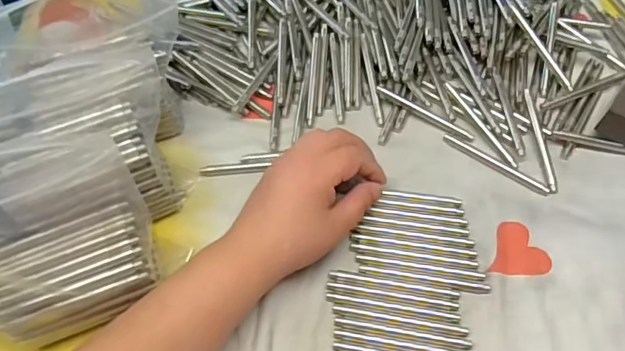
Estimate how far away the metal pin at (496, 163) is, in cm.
41.8
